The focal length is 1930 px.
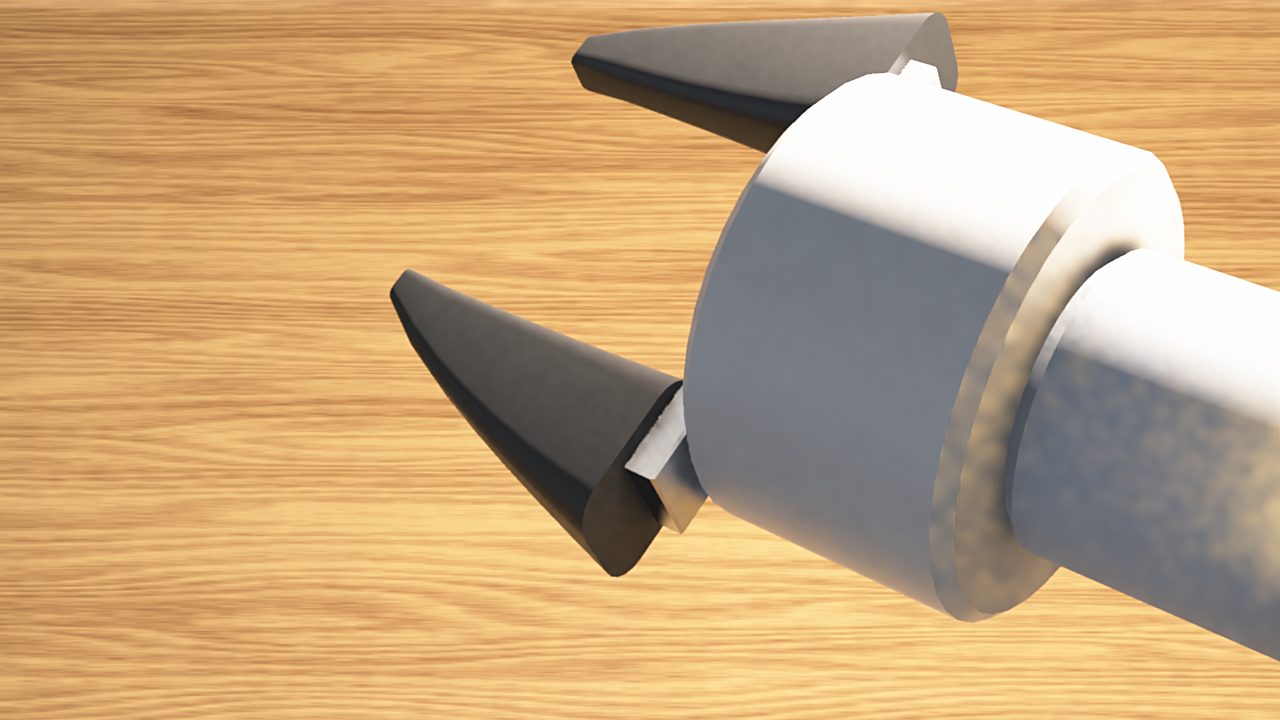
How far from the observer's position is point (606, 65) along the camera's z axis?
367 mm

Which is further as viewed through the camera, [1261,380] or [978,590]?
[978,590]

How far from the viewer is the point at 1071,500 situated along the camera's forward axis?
0.280 meters

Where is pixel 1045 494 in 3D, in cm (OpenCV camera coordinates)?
(5.9, 2.0, 28.2)

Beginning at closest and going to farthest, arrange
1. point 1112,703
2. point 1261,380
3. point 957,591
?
1. point 1261,380
2. point 957,591
3. point 1112,703

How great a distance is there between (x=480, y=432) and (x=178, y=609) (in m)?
0.443

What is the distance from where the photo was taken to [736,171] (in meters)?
0.865

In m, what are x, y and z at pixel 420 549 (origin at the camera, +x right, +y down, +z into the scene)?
(-0.085, 0.074, 0.752)

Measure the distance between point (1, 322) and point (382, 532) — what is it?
20.1cm

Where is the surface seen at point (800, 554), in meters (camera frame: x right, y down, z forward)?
(0.062, 0.075, 0.747)

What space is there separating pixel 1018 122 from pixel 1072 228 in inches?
1.05

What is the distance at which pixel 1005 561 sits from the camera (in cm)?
30.3

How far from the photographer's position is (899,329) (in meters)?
0.277

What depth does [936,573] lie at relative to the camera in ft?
0.943

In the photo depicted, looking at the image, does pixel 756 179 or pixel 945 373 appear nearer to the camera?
pixel 945 373

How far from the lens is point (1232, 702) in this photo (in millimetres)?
706

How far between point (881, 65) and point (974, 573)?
9.5 cm

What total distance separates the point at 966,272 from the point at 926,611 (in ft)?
1.552

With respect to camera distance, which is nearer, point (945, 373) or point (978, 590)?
point (945, 373)

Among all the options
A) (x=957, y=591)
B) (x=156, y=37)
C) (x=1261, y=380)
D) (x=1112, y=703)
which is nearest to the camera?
(x=1261, y=380)

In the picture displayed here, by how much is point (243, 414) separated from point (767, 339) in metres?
0.535

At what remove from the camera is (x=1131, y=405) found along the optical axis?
0.273 m

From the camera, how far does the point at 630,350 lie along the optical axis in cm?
80.7
